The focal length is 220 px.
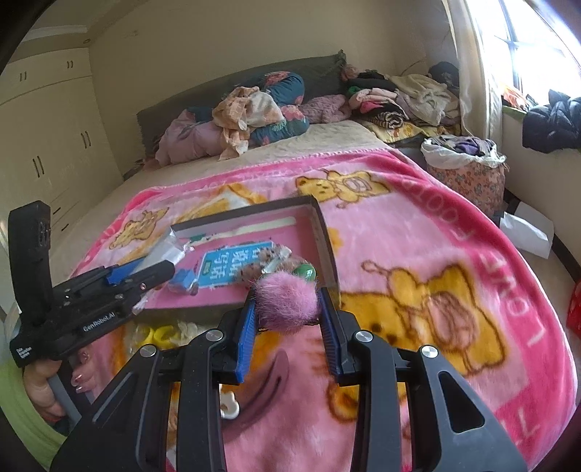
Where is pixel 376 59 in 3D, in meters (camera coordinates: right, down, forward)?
(0.859, -1.750, 1.528)

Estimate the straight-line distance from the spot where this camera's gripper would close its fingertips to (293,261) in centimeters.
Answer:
14.8

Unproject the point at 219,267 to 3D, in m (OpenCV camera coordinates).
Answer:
(-0.108, 0.045, 0.336)

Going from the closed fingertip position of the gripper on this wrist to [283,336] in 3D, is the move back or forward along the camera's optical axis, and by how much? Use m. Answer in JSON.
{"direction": "forward", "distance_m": 0.094}

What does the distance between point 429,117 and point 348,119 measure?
2.010ft

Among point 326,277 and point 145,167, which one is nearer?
point 326,277

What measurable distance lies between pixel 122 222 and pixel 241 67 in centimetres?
192.4

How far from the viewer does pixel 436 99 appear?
1.058 metres

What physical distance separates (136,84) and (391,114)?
2.653m

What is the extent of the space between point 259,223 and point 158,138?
82.37 inches

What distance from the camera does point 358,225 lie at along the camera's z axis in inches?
14.13

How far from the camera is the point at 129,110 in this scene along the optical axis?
1823mm

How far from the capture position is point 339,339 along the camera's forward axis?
0.236 feet

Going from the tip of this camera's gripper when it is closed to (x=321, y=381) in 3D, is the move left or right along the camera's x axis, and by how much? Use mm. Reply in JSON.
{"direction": "right", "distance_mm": 29}

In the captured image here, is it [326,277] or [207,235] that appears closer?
[326,277]

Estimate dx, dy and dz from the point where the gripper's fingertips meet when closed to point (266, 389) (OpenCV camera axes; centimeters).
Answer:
(-2.0, 9.3, 3.0)

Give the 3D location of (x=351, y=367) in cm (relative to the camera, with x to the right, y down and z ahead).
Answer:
(2.0, 4.1, 6.1)

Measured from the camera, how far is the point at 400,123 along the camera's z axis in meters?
1.225

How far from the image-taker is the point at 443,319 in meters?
0.192

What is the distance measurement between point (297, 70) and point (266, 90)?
0.756 metres

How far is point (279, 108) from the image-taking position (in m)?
1.058

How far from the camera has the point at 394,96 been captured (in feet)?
3.988

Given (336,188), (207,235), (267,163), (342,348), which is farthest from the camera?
(267,163)

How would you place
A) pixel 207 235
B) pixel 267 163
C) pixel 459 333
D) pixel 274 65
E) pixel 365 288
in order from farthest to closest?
pixel 274 65
pixel 267 163
pixel 207 235
pixel 365 288
pixel 459 333

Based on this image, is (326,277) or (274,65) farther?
(274,65)

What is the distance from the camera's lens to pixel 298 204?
1.353 ft

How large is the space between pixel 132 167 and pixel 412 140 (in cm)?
303.5
